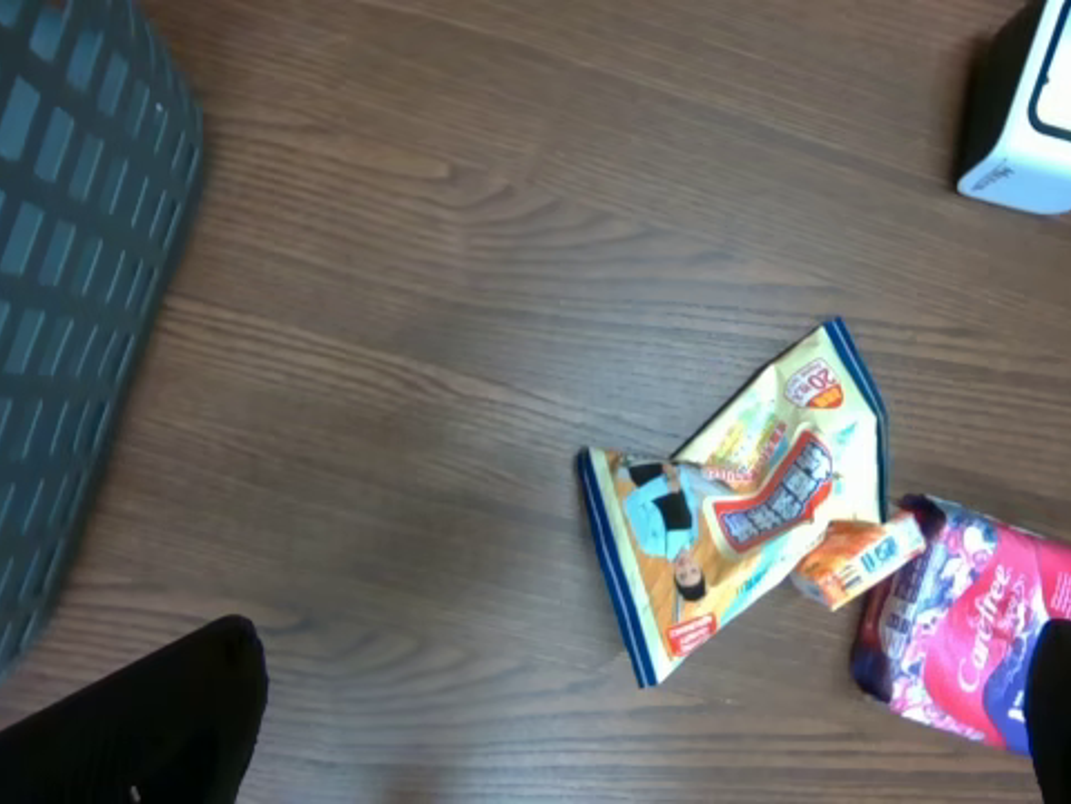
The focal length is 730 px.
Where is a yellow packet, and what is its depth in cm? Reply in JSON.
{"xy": [708, 517], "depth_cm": 42.0}
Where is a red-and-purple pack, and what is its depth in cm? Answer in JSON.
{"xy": [956, 617], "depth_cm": 43.6}
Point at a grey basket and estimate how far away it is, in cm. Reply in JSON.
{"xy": [59, 112], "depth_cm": 27.2}
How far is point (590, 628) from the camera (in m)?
0.45
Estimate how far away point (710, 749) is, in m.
0.46
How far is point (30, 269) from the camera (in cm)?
28.4
